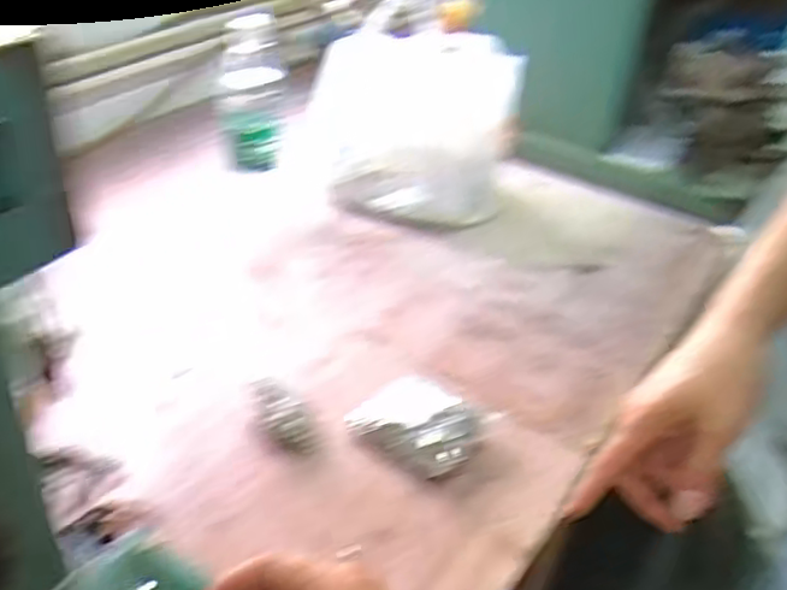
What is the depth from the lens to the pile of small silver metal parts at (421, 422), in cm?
64.3
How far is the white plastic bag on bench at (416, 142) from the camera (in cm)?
91.1
